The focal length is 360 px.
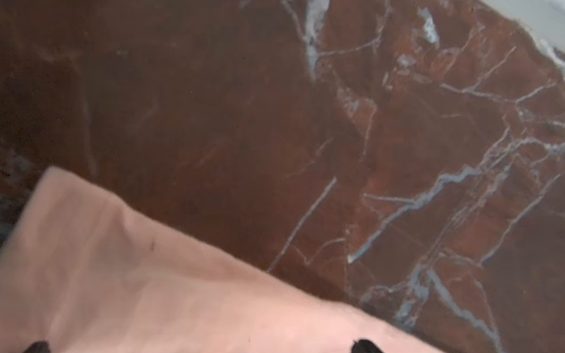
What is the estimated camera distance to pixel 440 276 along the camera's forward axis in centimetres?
16.2

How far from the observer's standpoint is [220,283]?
0.12 metres

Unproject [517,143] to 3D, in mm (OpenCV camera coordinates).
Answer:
(98, -14, 183)

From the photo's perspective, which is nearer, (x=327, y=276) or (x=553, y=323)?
(x=327, y=276)

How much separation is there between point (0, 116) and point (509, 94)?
19.7cm

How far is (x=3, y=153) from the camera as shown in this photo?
85 millimetres

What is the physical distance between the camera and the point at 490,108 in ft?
0.57

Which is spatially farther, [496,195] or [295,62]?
[496,195]

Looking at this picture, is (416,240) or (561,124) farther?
(561,124)

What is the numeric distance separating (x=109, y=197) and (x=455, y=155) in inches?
5.35

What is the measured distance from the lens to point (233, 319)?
119 mm

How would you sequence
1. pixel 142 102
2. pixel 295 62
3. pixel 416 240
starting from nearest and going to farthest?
1. pixel 142 102
2. pixel 295 62
3. pixel 416 240

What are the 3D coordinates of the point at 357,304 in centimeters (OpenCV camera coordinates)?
(2.5, 4.3, 14.3)

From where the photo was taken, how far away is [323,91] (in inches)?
5.30

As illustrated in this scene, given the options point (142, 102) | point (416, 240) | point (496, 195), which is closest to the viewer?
point (142, 102)

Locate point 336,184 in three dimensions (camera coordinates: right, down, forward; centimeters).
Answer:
(1.7, 0.2, 13.8)

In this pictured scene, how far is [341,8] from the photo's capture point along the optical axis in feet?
0.45

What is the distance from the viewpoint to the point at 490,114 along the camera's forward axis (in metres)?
0.17

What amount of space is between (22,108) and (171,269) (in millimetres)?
62

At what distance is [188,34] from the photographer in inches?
4.33

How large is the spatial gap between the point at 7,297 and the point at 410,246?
139 millimetres

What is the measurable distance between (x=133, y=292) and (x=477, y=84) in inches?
6.17

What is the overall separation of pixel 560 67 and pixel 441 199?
90 mm
